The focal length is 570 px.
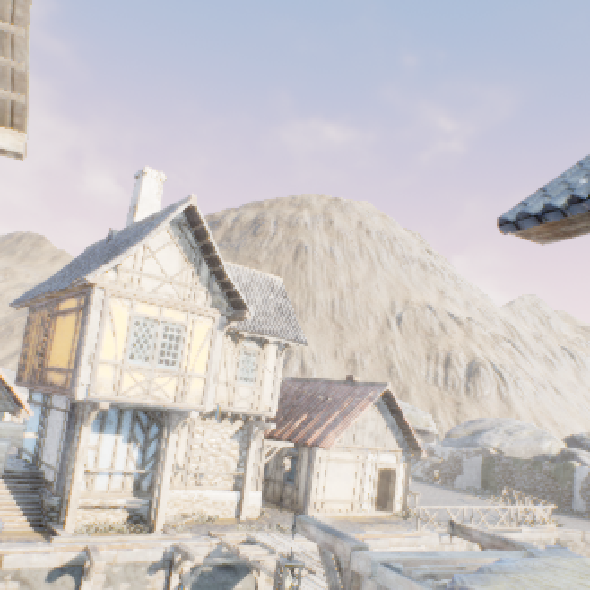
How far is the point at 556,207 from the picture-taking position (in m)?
3.69

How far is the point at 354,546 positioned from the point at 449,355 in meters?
74.4

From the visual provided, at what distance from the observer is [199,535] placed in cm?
1801

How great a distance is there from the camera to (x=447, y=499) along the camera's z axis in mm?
34961

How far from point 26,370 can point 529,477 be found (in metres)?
33.0

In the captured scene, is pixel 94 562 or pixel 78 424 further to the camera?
pixel 78 424

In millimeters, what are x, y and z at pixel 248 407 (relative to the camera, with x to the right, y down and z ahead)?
(-1791, 4431, 21753)

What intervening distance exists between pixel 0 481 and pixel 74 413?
3.13 metres

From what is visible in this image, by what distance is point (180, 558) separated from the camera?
15821mm

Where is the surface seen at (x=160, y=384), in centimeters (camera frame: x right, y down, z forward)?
(-391, 268, 1654)

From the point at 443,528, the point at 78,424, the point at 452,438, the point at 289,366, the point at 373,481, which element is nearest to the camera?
the point at 78,424

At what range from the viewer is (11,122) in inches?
271

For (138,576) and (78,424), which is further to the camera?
(78,424)

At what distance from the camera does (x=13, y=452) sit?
104 ft

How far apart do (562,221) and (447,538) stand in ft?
73.7

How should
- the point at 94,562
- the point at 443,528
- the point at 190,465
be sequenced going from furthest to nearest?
1. the point at 443,528
2. the point at 190,465
3. the point at 94,562

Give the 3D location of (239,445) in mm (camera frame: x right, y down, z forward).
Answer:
(-2174, 5976, 22030)

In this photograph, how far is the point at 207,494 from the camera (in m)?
20.8

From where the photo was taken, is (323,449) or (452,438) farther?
(452,438)

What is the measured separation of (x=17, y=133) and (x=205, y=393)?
1156 cm

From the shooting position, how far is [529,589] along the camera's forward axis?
15.8 feet

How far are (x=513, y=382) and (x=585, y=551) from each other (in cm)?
4897

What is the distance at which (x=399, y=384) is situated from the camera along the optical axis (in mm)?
71583
